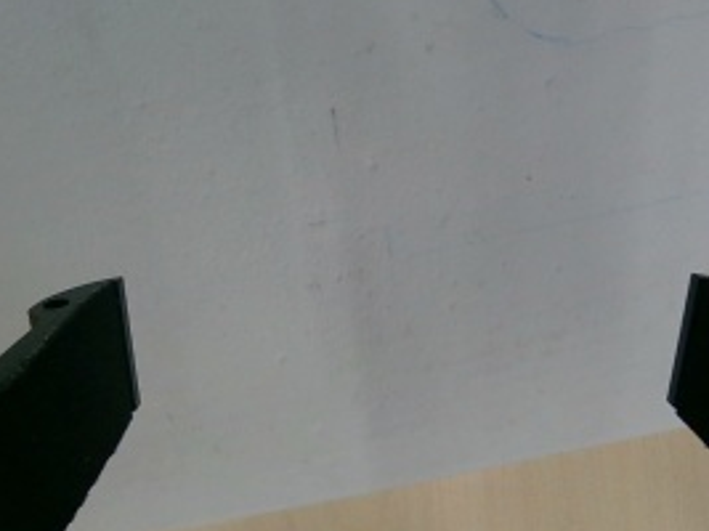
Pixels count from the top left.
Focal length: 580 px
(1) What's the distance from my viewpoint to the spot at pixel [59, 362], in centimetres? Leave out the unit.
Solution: 7.7
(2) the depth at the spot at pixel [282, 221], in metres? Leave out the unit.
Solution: 0.235
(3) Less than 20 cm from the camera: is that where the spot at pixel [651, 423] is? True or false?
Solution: False.
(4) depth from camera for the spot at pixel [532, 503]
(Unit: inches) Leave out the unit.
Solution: 13.1
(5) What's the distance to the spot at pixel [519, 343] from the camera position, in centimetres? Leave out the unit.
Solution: 27.0
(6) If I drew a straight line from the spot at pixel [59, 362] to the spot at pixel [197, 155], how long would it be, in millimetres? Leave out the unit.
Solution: 156
